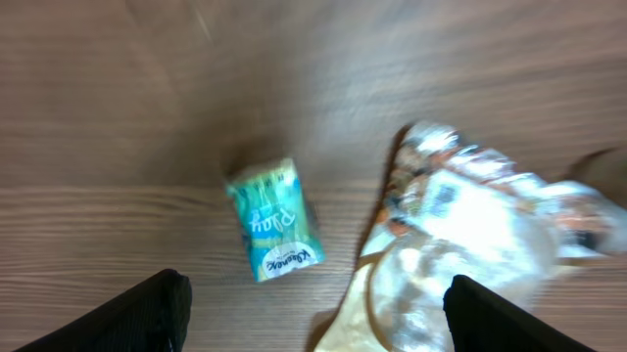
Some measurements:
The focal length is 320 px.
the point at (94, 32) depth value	0.205 m
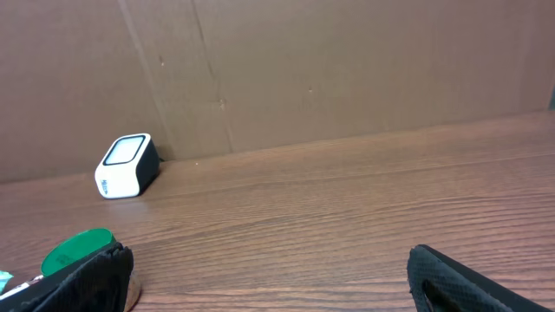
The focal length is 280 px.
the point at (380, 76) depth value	0.562 m
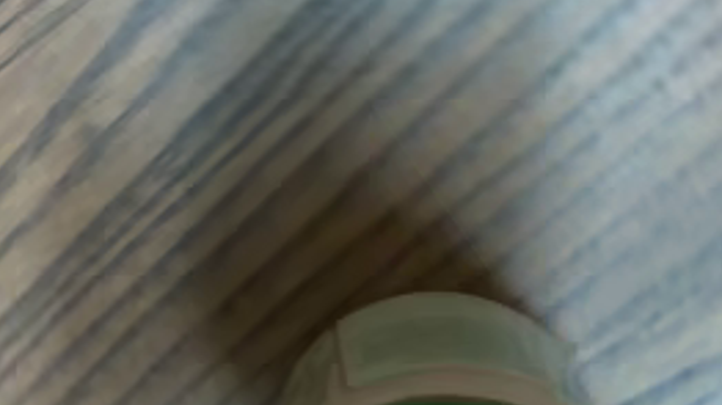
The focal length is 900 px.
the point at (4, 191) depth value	0.187 m
